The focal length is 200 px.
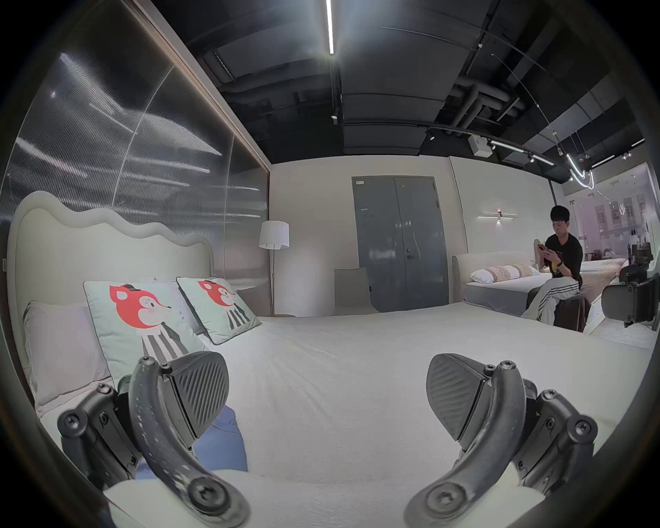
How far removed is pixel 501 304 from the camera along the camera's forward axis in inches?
64.72

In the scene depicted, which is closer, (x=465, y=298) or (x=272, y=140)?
(x=465, y=298)

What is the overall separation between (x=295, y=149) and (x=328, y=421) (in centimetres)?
369.3

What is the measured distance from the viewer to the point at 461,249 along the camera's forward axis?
281.2 centimetres

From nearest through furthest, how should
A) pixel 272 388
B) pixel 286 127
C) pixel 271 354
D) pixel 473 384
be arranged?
pixel 473 384, pixel 272 388, pixel 271 354, pixel 286 127

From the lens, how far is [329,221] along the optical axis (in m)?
2.96

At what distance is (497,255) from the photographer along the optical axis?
8.303ft

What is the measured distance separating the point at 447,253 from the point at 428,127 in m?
1.99

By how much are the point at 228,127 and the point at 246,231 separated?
1.33 m

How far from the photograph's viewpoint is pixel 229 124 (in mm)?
1714

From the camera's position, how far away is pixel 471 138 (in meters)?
2.76

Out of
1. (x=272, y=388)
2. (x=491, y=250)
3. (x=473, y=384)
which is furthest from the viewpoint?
(x=491, y=250)

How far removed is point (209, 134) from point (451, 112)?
13.076 feet

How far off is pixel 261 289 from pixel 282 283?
410 mm

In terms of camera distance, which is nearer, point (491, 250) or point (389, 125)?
point (389, 125)

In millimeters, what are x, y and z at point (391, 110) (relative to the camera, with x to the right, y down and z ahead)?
(782, -1963, 1921)

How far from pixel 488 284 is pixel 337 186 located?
105.92 inches

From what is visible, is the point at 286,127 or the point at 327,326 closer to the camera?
the point at 327,326

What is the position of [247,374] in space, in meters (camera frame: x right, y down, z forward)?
(-0.255, 0.342, 0.504)

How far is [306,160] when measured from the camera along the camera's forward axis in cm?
304.9

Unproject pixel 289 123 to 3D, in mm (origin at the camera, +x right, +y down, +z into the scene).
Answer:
(-804, -2719, 3119)

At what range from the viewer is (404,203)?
9.560 ft

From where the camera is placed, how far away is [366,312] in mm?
1747
